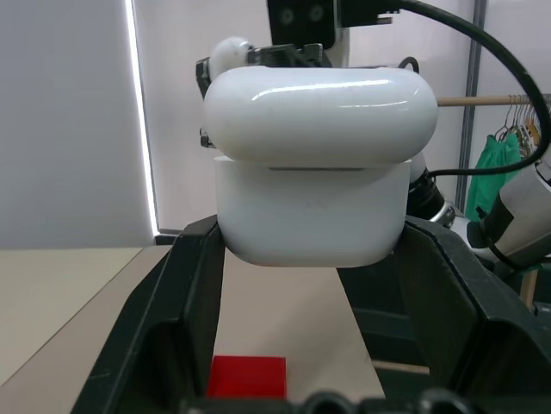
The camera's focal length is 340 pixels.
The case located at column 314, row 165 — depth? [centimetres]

approx. 7.9 cm

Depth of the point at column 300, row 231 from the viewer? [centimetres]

approx. 8.9 cm

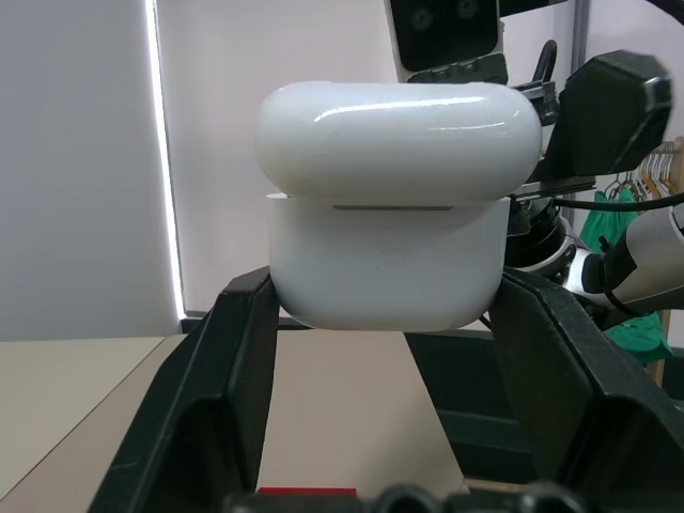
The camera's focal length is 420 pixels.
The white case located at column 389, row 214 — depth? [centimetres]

approx. 8.5 cm

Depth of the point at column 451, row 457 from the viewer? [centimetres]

approx. 37.0 cm

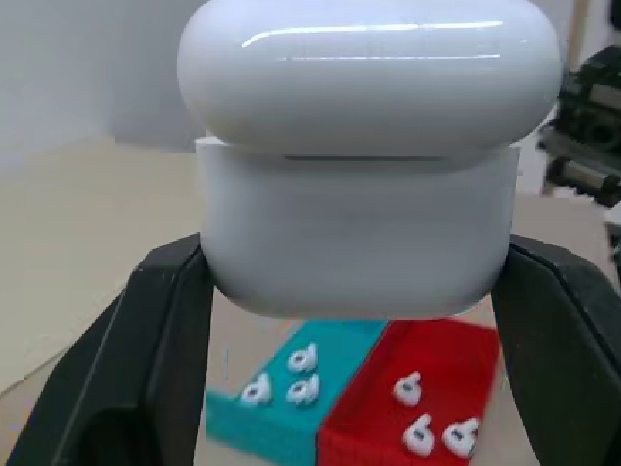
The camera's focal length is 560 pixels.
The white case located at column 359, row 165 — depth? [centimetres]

approx. 8.1 cm

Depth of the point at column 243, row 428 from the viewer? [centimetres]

approx. 30.1 cm

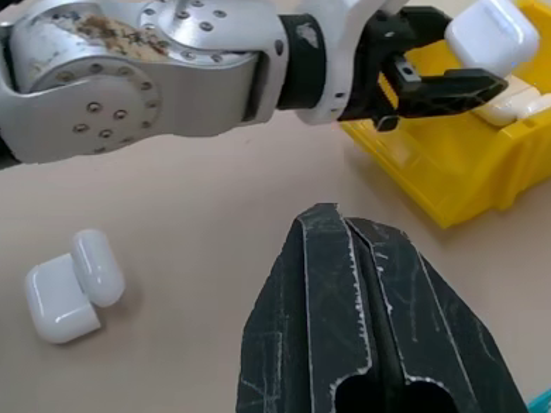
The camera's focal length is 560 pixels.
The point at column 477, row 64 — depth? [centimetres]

approx. 30.2 cm

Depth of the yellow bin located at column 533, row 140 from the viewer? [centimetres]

approx. 31.8 cm

